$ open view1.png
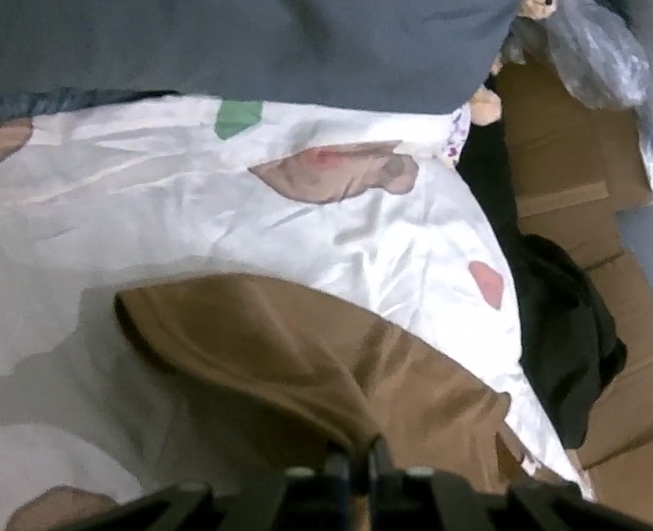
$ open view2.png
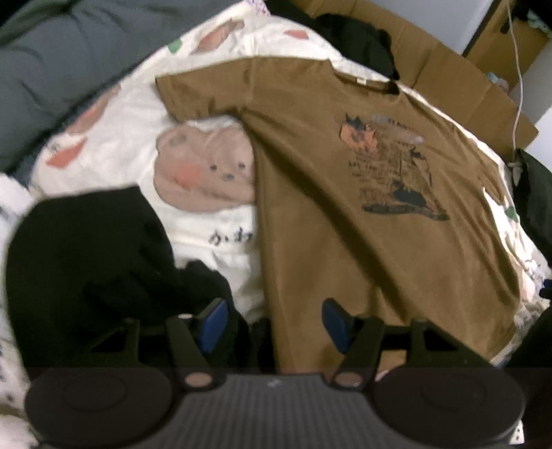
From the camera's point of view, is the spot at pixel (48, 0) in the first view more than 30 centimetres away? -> no
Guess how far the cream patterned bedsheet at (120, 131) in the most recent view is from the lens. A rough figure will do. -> 33 centimetres
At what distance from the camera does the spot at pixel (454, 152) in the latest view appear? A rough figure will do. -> 48 centimetres
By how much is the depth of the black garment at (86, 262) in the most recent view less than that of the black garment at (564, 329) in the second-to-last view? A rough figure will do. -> 46 centimetres
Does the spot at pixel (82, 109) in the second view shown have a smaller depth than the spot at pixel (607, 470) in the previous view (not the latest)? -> yes
